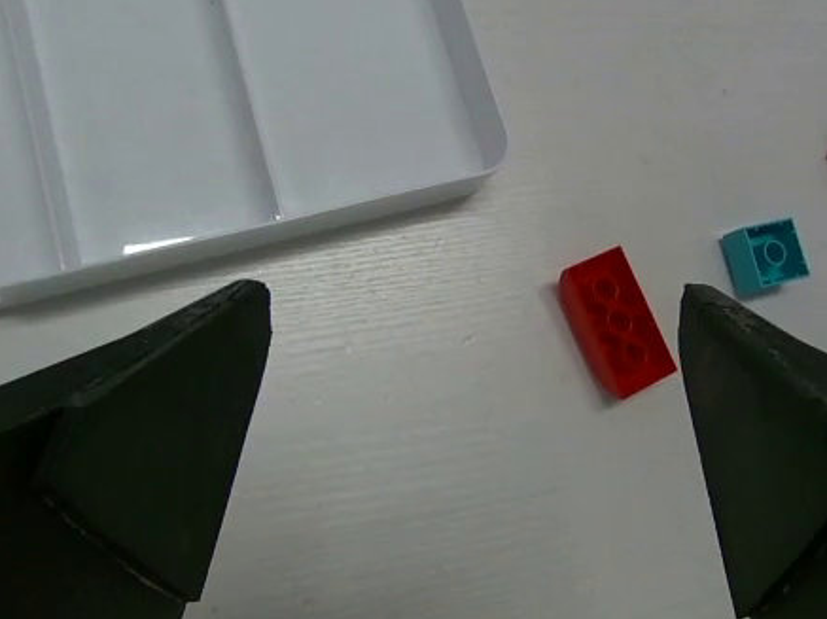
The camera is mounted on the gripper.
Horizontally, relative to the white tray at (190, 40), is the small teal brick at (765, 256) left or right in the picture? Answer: right
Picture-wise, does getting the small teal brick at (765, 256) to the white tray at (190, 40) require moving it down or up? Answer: up
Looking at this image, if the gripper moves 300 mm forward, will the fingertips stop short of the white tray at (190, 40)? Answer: No.
